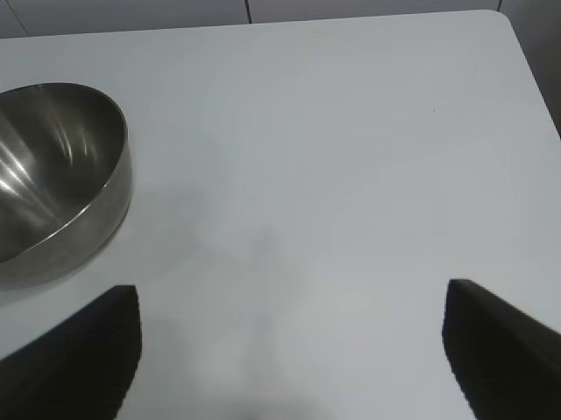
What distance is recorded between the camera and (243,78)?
561mm

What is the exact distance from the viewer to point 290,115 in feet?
1.67

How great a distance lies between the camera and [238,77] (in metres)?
0.56

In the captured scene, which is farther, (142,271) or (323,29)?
(323,29)

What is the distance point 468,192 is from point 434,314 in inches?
5.23

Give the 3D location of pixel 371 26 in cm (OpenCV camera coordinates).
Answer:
(11.9, -23.6, 61.4)

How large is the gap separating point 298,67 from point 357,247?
0.28 meters

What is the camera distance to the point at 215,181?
0.45 m

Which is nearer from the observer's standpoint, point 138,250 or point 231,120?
point 138,250

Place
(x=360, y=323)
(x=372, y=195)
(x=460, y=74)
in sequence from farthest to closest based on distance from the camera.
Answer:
(x=460, y=74) → (x=372, y=195) → (x=360, y=323)

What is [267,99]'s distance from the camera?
531 millimetres

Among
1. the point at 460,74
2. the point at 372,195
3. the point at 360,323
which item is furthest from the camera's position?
the point at 460,74

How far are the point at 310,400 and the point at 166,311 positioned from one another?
0.13m

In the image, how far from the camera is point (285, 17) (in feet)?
2.21

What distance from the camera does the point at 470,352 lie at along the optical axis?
107 millimetres

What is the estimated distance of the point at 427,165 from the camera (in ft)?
1.47

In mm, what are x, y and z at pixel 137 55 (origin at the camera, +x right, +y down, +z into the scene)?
(-196, -195, 609)

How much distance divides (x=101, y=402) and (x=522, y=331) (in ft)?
0.29

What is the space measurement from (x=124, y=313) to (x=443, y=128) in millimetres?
435

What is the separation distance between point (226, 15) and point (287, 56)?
156 millimetres

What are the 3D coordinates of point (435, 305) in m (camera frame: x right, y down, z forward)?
(0.118, 0.082, 0.352)

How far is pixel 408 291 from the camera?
0.36 meters
